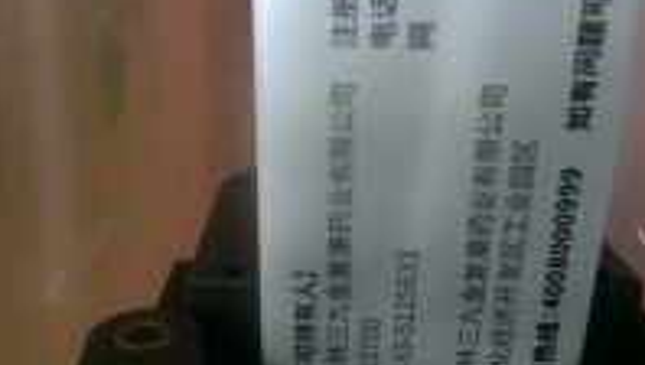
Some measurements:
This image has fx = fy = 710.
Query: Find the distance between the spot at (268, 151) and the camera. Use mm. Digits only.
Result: 66
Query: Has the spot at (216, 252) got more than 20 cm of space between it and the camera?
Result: No.
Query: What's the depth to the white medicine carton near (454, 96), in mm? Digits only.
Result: 63
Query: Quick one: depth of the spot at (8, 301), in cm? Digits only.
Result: 9.7
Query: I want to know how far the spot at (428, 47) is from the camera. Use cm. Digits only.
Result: 6.2
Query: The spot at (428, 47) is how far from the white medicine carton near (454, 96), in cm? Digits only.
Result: 0.5
